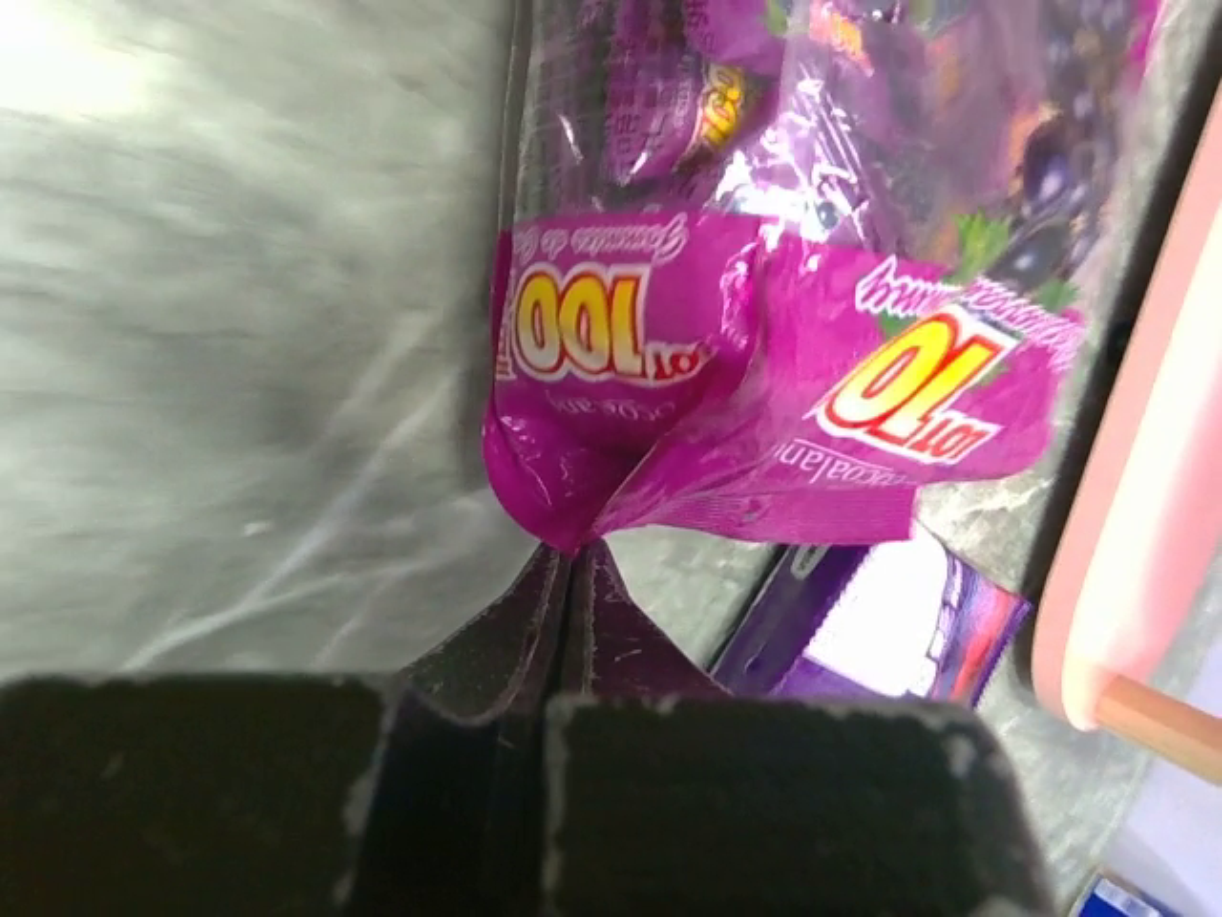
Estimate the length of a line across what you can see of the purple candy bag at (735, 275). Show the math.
Actual span ≈ 10.9 cm
Endpoints: (497, 275), (1081, 275)
Apparent span = 1081 - 497 = 584 px
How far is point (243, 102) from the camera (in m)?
0.120
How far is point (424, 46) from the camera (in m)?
0.134
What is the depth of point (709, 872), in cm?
2.9
